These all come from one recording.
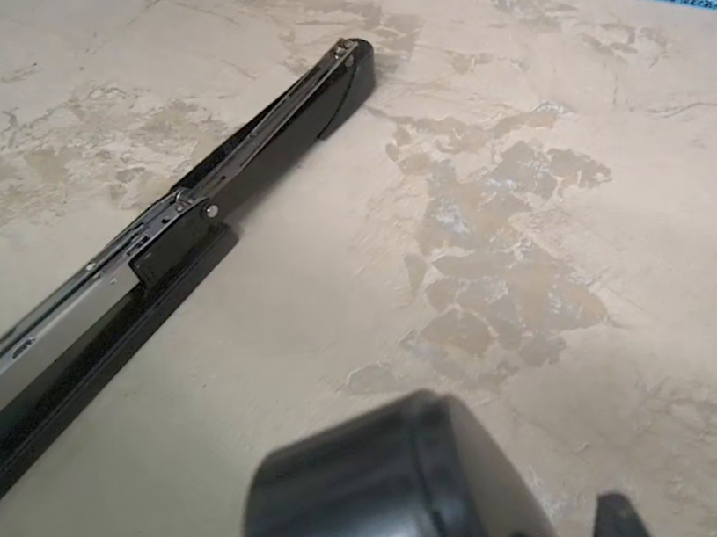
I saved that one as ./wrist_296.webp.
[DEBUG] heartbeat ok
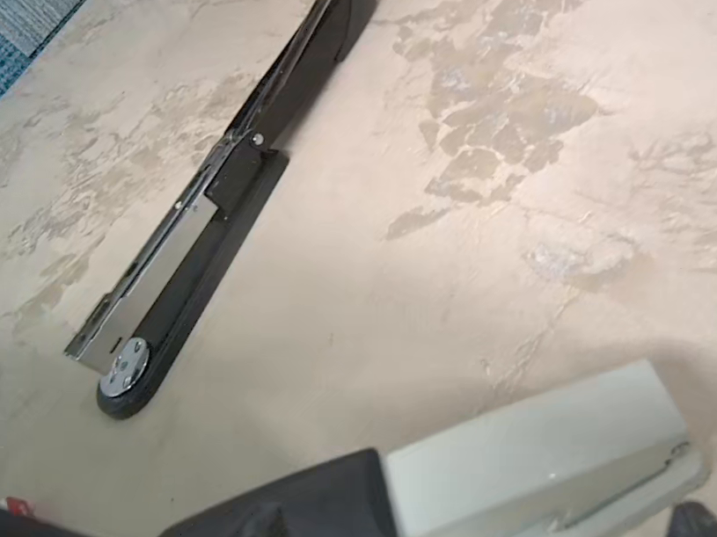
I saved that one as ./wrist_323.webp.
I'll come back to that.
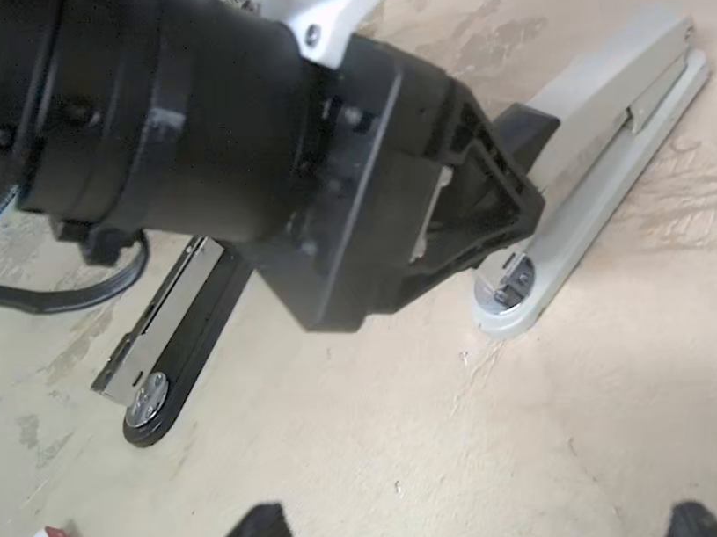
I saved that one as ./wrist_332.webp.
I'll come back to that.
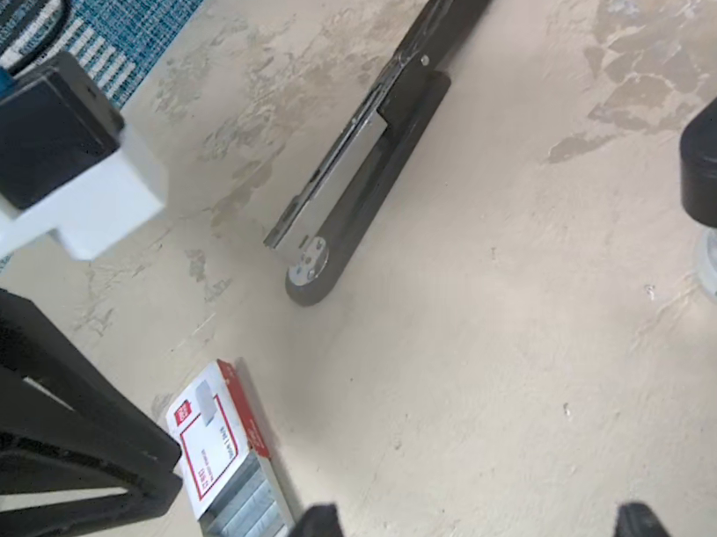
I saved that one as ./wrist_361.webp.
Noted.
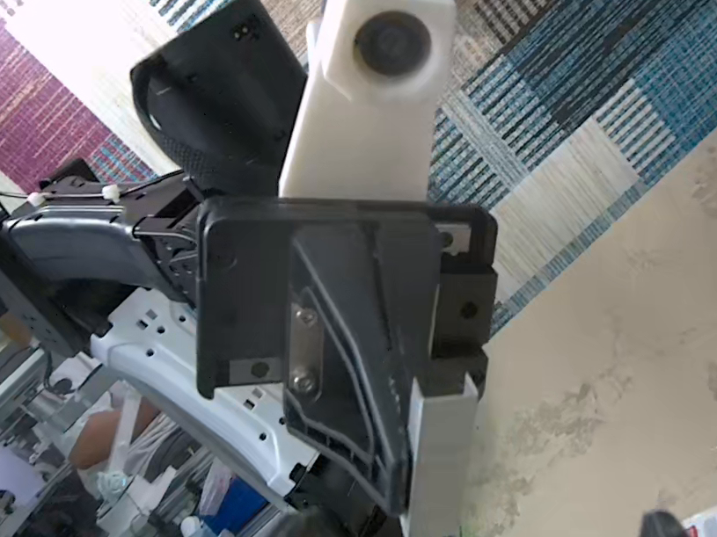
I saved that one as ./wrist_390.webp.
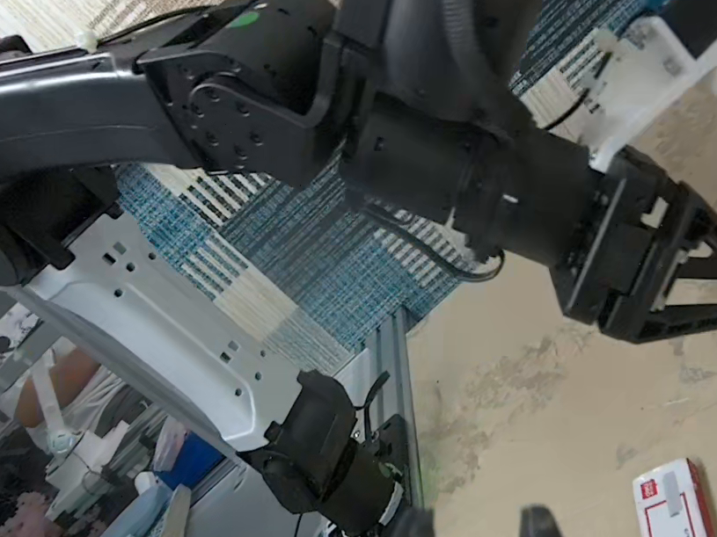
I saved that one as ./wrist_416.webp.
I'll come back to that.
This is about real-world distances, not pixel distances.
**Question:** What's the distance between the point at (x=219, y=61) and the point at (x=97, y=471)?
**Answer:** ~1.321 metres

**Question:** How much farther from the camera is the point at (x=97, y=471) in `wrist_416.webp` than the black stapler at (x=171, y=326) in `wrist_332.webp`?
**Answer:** 1.041 metres

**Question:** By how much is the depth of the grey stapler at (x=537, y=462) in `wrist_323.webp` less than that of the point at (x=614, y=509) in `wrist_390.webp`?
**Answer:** 0.270 metres

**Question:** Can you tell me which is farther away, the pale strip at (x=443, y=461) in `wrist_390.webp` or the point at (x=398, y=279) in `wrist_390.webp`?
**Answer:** the point at (x=398, y=279) in `wrist_390.webp`

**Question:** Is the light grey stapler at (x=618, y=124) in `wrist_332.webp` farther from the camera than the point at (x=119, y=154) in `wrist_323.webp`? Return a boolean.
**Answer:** false

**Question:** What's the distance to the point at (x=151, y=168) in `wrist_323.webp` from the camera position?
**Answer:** ~0.447 metres

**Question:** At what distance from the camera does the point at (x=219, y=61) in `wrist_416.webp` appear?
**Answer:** ~0.255 metres

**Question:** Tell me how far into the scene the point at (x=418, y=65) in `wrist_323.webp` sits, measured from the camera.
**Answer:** ~0.346 metres

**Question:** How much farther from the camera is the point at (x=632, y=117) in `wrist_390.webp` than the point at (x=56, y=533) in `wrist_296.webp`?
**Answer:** 0.478 metres

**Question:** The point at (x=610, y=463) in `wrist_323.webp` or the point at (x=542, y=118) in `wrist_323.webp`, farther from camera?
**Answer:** the point at (x=542, y=118) in `wrist_323.webp`

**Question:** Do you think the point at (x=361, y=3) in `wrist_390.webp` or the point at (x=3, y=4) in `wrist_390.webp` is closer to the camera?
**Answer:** the point at (x=361, y=3) in `wrist_390.webp`

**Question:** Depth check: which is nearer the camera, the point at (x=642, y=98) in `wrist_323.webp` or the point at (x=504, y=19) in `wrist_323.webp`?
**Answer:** the point at (x=642, y=98) in `wrist_323.webp`

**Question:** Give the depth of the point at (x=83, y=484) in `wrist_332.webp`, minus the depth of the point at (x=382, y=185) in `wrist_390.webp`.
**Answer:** 0.166 metres

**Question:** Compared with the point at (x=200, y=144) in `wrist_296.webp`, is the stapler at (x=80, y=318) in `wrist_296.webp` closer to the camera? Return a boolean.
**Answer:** true

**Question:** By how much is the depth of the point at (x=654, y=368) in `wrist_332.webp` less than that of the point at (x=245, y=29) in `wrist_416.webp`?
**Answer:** 0.068 metres

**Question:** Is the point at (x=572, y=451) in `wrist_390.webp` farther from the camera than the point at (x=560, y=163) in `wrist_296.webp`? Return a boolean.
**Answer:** true

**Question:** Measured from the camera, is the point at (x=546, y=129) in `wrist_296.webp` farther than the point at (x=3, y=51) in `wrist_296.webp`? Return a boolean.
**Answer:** false

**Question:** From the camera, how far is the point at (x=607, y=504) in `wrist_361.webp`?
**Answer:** ~0.197 metres

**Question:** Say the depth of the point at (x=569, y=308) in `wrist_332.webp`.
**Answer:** ~0.233 metres

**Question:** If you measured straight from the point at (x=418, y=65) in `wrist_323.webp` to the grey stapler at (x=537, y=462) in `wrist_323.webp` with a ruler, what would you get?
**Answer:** ~0.252 metres

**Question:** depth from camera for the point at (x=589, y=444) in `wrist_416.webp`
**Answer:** ~0.428 metres

